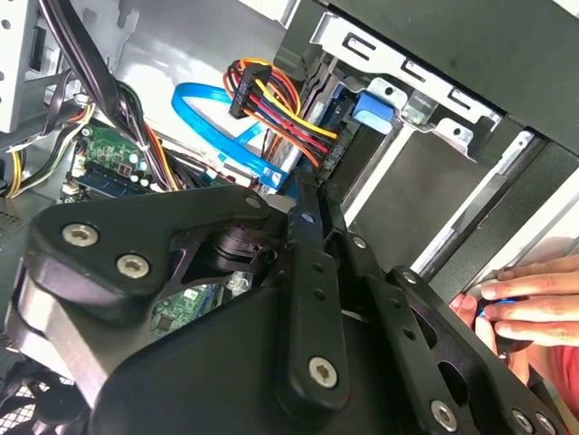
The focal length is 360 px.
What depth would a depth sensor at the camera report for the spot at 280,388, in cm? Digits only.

6.1

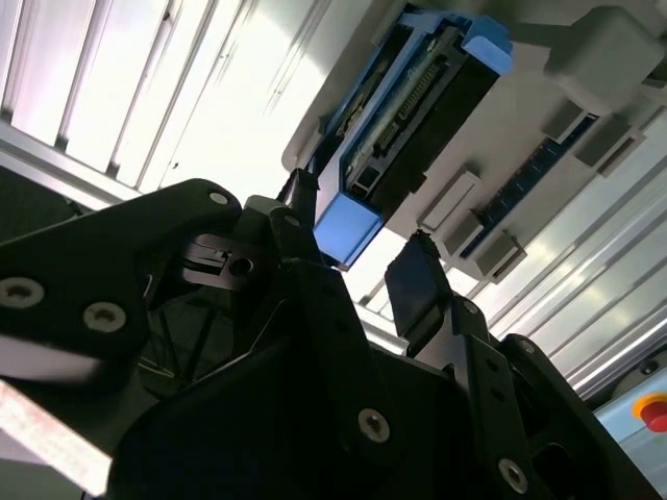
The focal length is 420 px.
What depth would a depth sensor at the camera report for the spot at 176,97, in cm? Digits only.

29.6

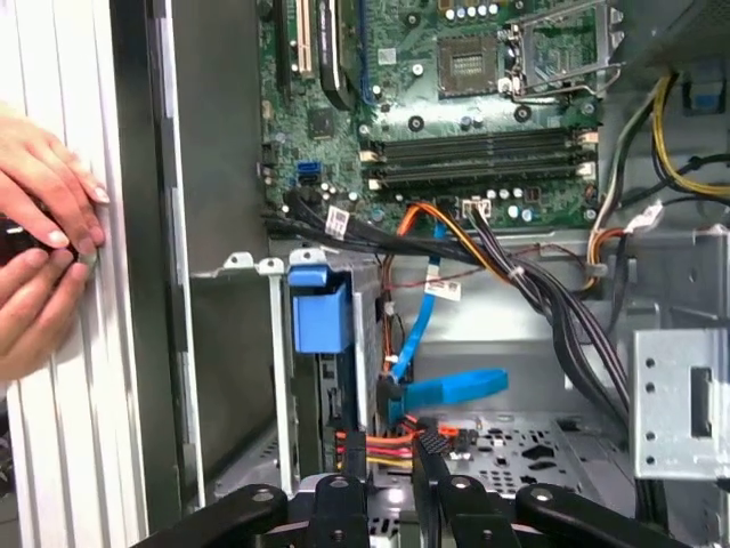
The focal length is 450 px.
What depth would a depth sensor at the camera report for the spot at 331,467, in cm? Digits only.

21.7

